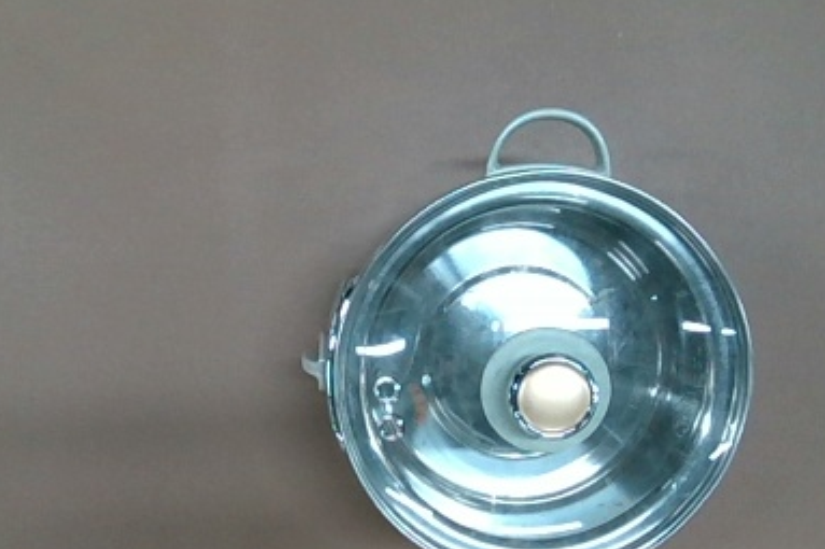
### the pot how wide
approximately 0.241 metres

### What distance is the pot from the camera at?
approximately 0.438 metres

